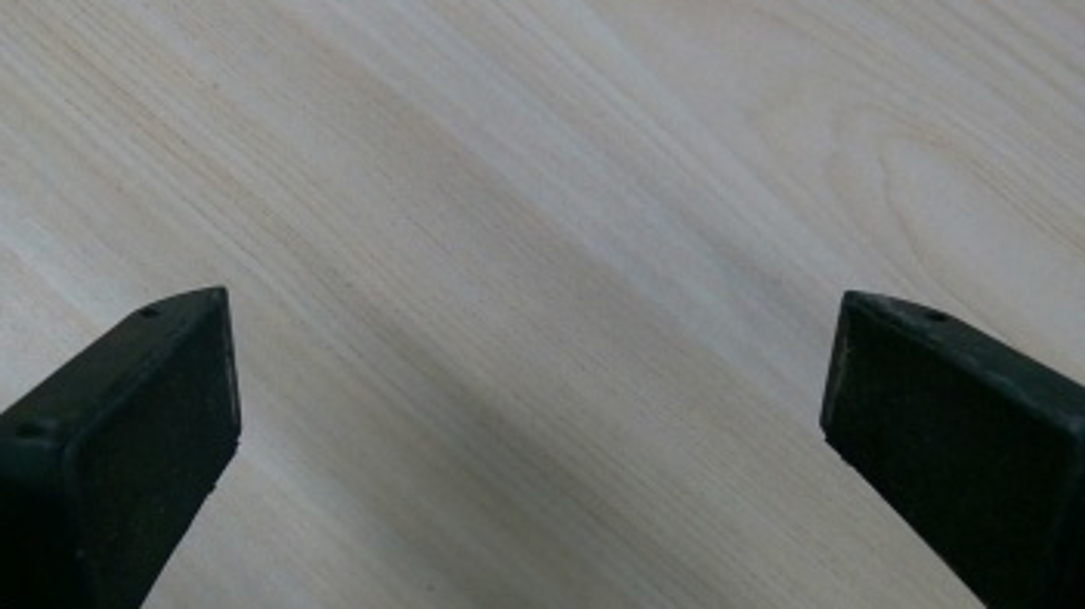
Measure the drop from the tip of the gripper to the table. ~34mm
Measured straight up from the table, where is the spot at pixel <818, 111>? ~0mm
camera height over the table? ~145mm
